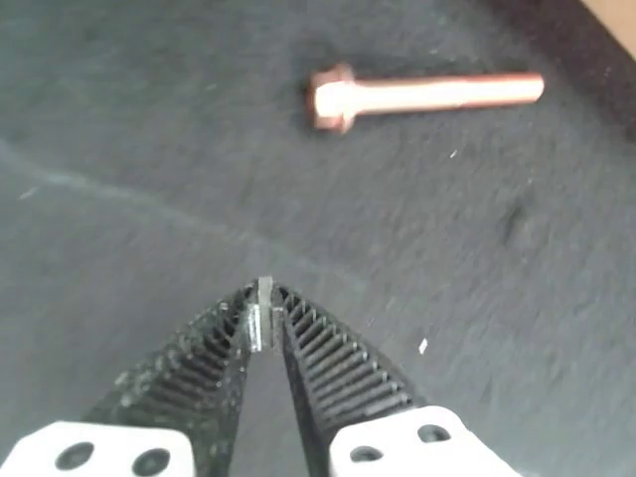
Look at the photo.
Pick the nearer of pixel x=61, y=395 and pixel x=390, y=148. Pixel x=390, y=148.
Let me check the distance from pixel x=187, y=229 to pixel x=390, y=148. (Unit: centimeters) About 7.3 centimeters.
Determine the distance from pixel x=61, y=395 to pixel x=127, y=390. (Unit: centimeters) About 11.7 centimeters.
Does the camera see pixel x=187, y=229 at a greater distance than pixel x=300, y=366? Yes.
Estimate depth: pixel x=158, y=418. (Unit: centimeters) About 8.0 centimeters.
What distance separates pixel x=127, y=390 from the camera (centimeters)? About 8.4 centimeters.
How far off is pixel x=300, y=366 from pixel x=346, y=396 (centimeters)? About 1.3 centimeters.
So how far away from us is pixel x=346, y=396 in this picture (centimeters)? About 8.9 centimeters.
